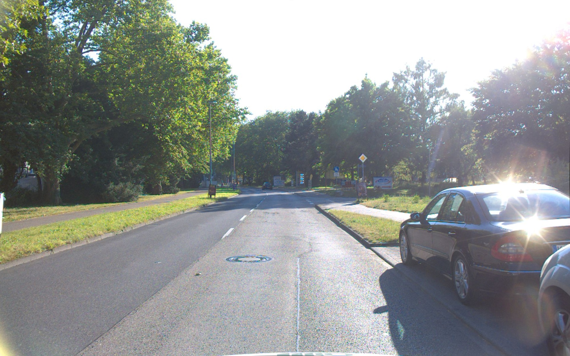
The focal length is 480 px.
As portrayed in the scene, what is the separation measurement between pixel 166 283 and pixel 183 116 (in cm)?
3077

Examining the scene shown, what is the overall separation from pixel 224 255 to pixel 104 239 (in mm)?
6181

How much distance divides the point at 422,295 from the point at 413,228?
6.21 ft

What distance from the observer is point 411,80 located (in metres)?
74.3

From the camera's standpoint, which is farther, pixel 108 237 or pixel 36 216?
pixel 36 216

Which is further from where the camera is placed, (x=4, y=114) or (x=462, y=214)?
(x=4, y=114)

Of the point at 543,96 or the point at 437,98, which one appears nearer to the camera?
the point at 543,96

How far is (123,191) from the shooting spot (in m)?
35.5

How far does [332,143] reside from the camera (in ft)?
204

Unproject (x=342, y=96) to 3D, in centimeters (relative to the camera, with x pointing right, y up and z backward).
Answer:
(643, 920, -5883)

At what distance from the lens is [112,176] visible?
36.6 meters

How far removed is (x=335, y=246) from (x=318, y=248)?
0.62 meters

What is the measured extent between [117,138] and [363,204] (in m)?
21.5

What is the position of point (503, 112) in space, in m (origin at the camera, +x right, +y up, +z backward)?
(13.37, 3.74, -30.04)

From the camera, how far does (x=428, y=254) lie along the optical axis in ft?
29.9

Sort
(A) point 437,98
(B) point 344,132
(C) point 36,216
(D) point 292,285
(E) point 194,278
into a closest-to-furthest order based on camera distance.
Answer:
(D) point 292,285
(E) point 194,278
(C) point 36,216
(B) point 344,132
(A) point 437,98

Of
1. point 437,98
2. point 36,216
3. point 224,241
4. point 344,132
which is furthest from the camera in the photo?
point 437,98

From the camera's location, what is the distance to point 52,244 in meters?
11.5

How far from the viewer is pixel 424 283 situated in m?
7.30

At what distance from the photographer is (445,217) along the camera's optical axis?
7.05 meters

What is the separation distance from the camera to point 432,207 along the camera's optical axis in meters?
7.69

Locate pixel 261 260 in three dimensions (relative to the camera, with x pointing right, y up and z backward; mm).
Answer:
(-572, -1620, -9560)

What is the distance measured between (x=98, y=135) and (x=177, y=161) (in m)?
14.9
